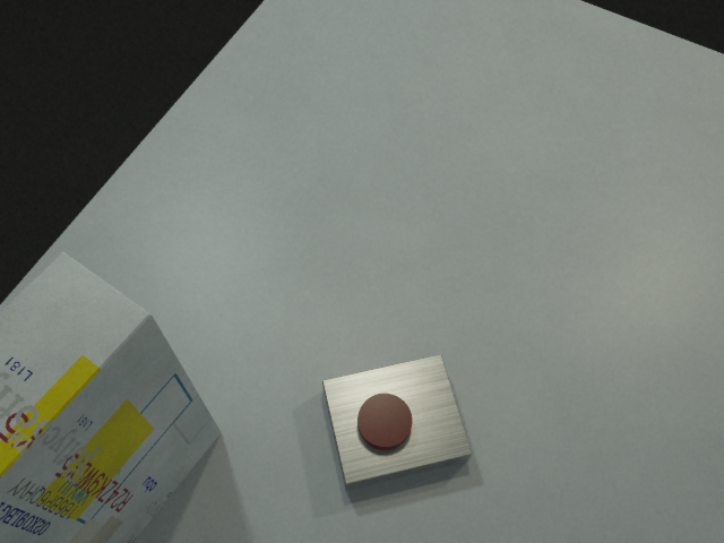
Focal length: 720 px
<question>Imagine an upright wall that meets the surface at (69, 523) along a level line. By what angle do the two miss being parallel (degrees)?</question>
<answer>0</answer>
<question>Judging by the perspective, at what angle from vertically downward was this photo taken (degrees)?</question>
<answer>28</answer>
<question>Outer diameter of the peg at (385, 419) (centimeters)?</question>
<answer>3.1</answer>
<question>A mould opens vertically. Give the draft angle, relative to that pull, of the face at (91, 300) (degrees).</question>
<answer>90</answer>
